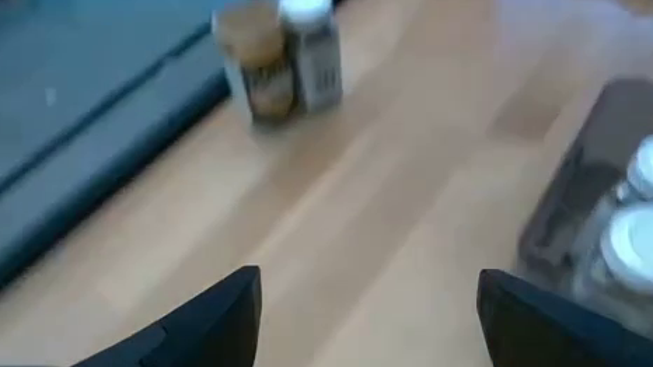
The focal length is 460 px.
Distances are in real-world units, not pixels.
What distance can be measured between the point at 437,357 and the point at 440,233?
10.2cm

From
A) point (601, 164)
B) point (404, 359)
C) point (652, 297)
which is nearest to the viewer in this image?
point (652, 297)

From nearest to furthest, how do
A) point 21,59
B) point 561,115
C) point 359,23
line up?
point 561,115 < point 359,23 < point 21,59

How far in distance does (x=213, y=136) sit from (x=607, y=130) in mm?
349

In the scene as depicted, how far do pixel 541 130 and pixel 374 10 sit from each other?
26.1cm

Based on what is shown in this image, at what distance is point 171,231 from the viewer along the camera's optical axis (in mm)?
389

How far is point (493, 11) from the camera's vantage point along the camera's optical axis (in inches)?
21.71

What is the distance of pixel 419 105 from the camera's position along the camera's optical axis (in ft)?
1.518

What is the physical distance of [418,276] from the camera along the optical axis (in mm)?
345

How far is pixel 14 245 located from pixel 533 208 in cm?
43.7

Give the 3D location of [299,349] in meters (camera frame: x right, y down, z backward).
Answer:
(-0.020, 0.119, -0.316)

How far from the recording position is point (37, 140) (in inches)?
69.56

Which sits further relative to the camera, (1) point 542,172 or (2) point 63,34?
(2) point 63,34

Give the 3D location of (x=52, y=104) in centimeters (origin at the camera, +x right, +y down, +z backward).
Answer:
(-115.3, -33.2, -189.6)

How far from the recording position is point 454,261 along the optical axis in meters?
0.351

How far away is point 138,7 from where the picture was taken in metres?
2.318

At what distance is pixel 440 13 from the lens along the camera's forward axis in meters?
0.559

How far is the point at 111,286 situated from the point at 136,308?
1.31 inches

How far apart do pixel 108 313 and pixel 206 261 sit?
0.278 feet

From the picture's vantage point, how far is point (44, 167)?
1645mm

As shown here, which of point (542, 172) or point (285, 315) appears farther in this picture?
point (542, 172)

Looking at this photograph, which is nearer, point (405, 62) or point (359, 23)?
point (405, 62)

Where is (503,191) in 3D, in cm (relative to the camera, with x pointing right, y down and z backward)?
(15.1, 0.7, -38.8)
